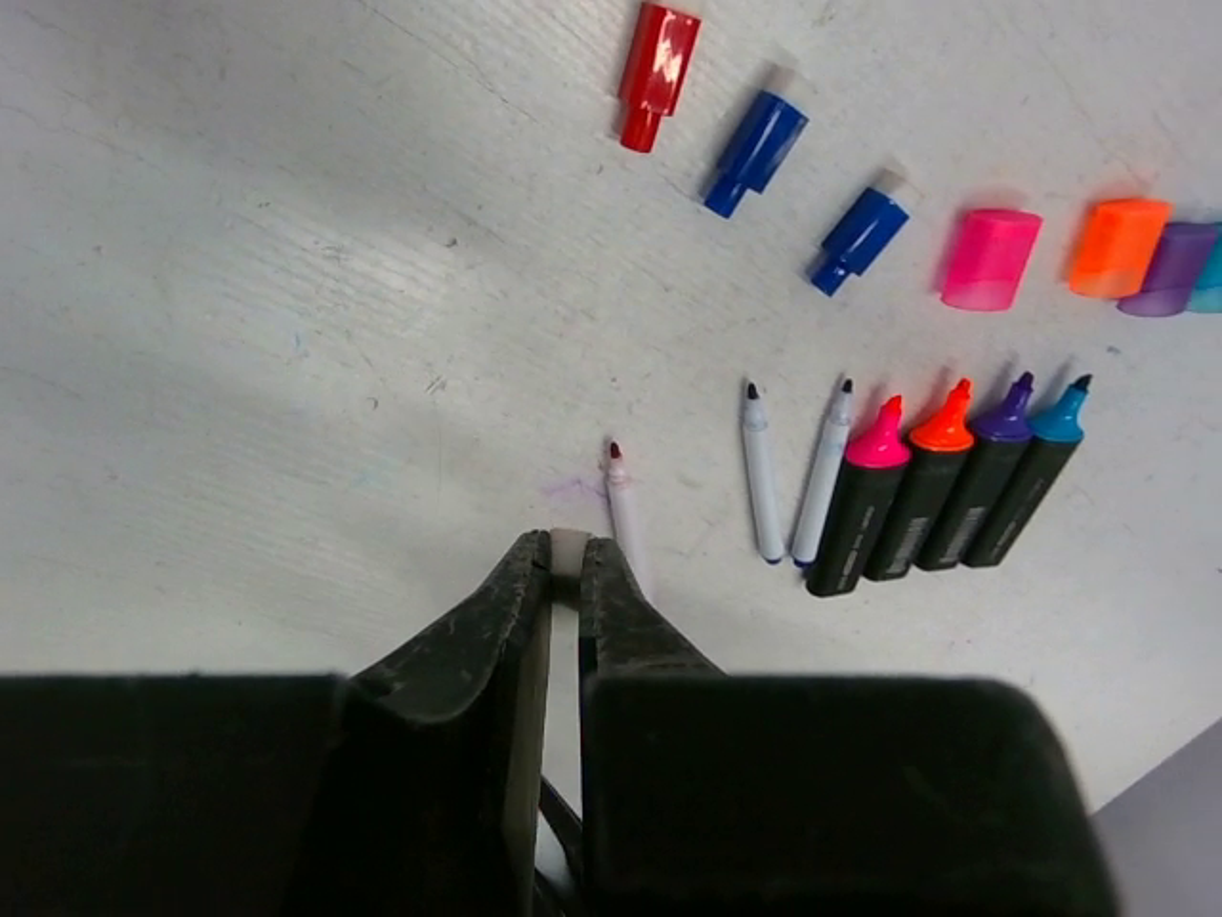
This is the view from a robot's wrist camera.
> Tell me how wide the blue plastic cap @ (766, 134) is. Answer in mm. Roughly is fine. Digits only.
15
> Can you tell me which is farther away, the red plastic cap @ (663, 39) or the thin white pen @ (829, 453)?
thin white pen
